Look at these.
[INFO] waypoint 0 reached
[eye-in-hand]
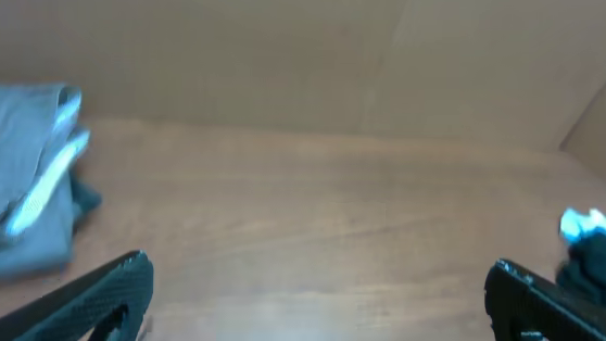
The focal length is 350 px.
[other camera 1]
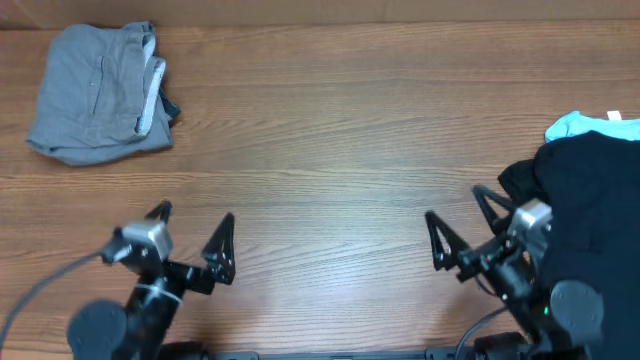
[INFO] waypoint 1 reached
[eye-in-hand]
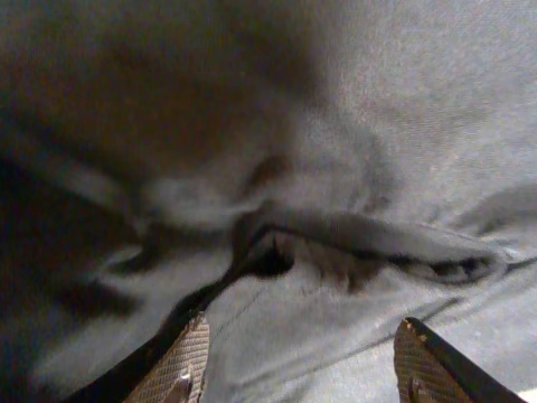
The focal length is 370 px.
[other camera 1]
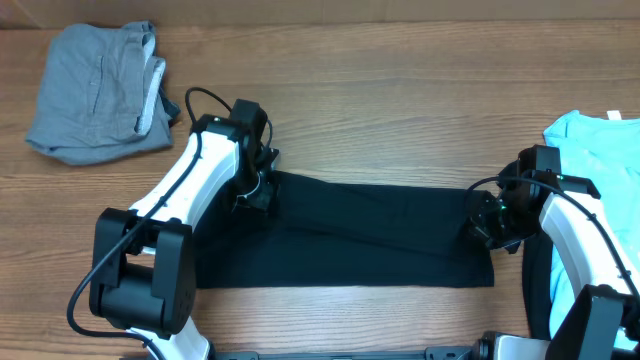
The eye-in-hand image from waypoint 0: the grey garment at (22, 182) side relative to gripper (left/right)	left
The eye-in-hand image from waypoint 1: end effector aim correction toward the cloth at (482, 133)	0.062 m right, then 0.039 m up
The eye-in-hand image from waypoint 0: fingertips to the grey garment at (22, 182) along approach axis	0.262 m
